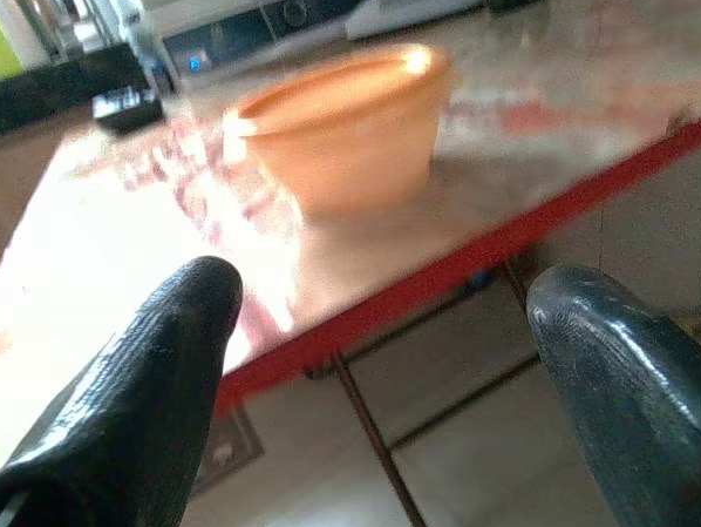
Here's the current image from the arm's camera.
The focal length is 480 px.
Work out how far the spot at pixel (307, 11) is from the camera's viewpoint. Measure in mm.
around 1045mm
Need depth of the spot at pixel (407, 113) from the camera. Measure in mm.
around 225mm
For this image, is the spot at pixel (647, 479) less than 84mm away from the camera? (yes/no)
yes
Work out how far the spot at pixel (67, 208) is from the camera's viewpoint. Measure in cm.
around 43.3cm
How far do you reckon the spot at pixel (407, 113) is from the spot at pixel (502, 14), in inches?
around 21.6in
